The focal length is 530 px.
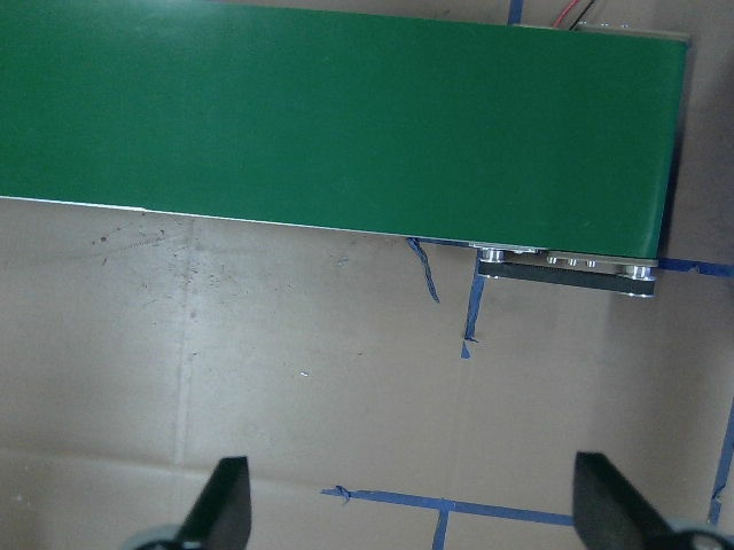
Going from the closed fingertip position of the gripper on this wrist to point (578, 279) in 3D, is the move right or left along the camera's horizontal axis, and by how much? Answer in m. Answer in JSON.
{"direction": "right", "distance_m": 0.141}

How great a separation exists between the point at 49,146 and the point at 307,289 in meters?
0.22

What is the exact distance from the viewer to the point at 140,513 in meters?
0.50

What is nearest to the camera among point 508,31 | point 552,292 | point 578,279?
point 508,31

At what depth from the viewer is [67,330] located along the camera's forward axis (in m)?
0.48

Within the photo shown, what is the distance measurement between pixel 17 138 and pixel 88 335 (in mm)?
180

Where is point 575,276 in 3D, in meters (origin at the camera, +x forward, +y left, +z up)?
(0.389, -0.150, -0.001)

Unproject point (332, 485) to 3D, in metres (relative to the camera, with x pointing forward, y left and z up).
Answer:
(0.487, 0.034, -0.192)

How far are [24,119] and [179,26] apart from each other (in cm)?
13.4

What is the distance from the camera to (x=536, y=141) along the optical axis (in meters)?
0.37

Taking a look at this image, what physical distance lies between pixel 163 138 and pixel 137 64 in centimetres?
5.4

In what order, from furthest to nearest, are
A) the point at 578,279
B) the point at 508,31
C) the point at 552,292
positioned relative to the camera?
the point at 552,292
the point at 578,279
the point at 508,31

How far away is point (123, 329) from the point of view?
47.8cm

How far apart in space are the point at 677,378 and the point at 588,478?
0.39 m

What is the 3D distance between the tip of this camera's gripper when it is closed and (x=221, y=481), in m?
0.06

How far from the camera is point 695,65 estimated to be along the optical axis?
0.43 metres

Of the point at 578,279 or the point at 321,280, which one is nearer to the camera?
the point at 578,279

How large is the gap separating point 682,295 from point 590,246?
13.6 centimetres

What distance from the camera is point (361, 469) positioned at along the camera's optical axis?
48.3cm

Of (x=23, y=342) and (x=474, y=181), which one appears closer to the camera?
(x=474, y=181)

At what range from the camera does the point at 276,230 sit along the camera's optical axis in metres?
0.46

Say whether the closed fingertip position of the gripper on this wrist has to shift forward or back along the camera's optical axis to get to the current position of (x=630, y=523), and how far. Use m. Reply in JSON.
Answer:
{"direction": "back", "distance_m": 0.047}

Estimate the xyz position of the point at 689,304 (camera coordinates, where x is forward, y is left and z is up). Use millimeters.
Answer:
(452, -272, -25)

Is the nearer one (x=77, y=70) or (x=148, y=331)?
(x=77, y=70)

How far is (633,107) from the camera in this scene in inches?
14.50

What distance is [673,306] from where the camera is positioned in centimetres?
45.3

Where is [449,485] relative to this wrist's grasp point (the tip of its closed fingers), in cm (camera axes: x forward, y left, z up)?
(32.1, -6.0, -13.2)
